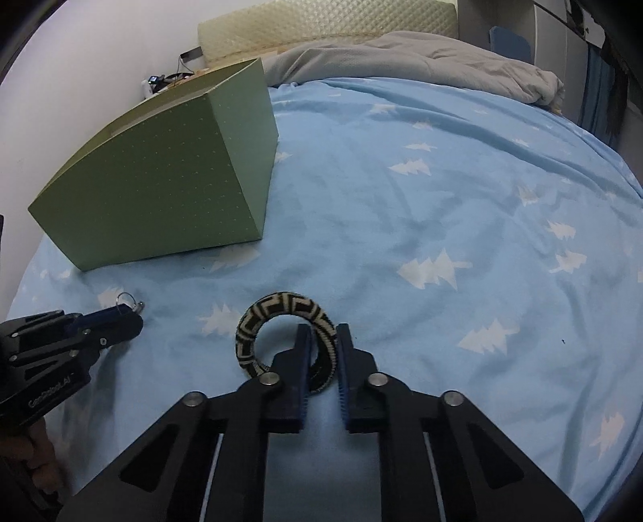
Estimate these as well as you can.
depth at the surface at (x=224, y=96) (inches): 4.1
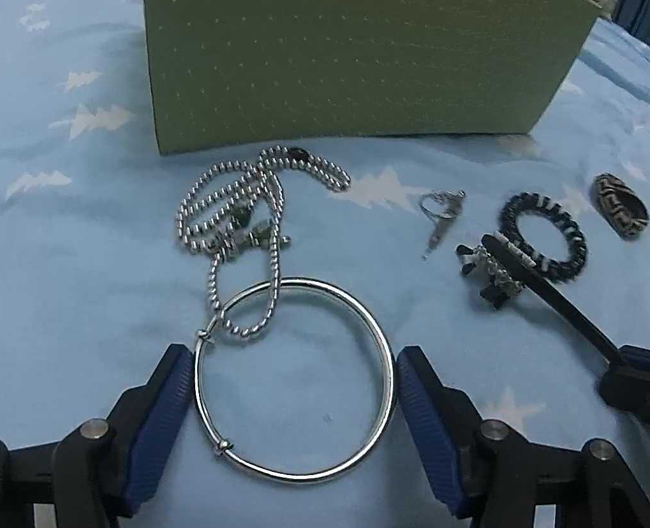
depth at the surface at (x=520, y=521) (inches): 2.1
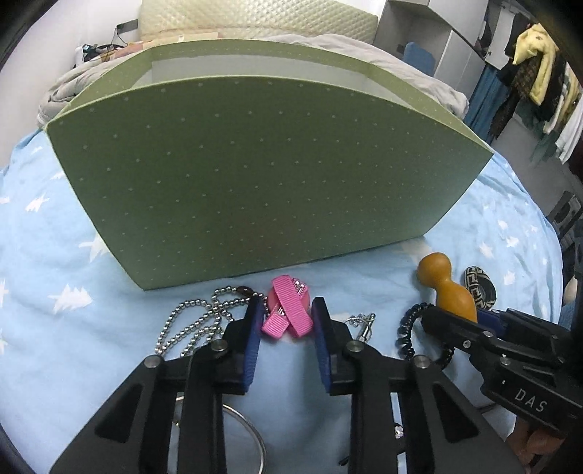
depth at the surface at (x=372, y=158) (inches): 3.4
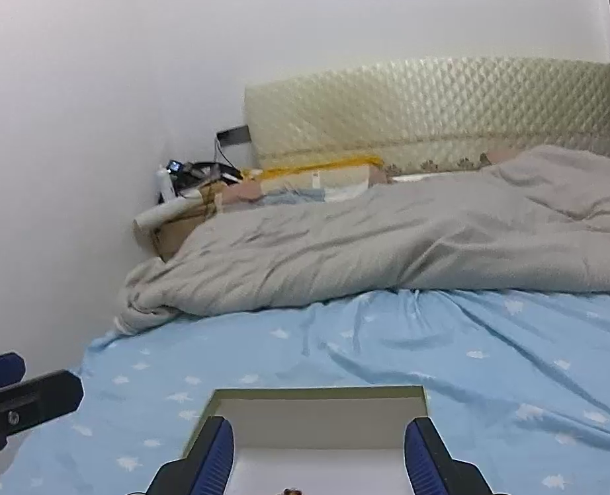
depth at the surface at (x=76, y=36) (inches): 52.0
